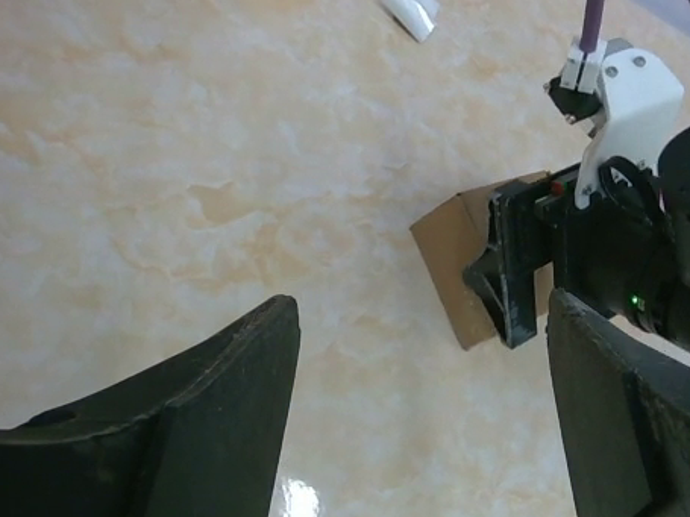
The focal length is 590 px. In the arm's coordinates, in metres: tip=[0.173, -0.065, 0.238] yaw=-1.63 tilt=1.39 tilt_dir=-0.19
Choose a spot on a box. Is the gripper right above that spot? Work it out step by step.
Box: pixel (455, 264)
Where the gripper would land: (185, 428)
Offset right in the image: about 0.162 m
Offset up in the image: about 0.126 m
Image right, in the arm's axes = (cos(yaw), sin(yaw)) = (cos(-1.63), sin(-1.63)) = (-0.059, -0.998)
Image up, in the arm's axes = (-sin(yaw), cos(yaw)) = (0.998, -0.059)
Move = offset right * image right + offset up * image up = 0.162 * (-0.059, -0.998) + 0.126 * (0.998, -0.059) = (0.116, -0.169) m
Goal = tip + move = (0.173, -0.065) + (0.116, -0.169) = (0.289, -0.234) m
Distance to move = sqrt(0.116^2 + (-0.169)^2) = 0.205 m
Lined up (within 0.02 m)? 0.205 >= 0.02, so no
